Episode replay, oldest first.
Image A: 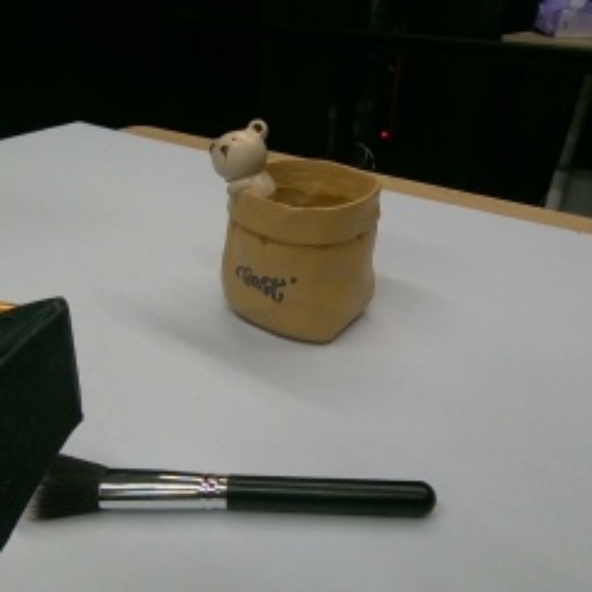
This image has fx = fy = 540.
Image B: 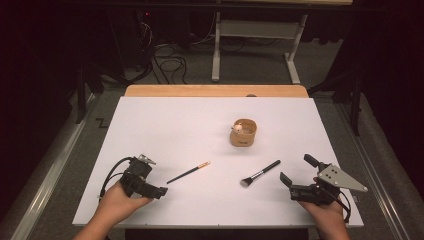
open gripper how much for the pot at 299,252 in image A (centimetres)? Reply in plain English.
Best guess: 7.5 cm.
